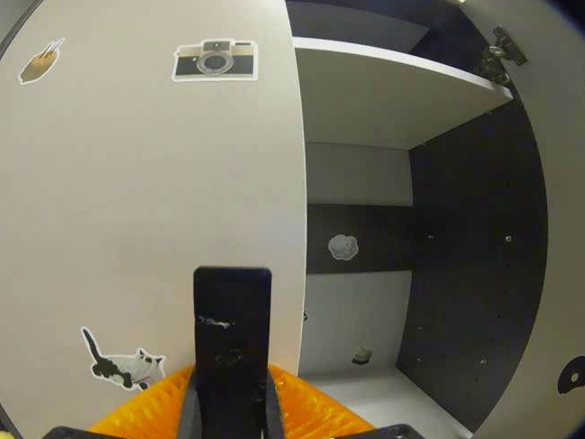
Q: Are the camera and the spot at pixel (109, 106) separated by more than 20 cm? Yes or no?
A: No
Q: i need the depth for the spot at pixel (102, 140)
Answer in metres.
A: 0.133
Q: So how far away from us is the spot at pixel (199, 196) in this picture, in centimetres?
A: 14.0
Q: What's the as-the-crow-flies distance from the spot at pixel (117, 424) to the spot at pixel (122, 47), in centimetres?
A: 23.8
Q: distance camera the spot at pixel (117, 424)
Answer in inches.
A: 2.4
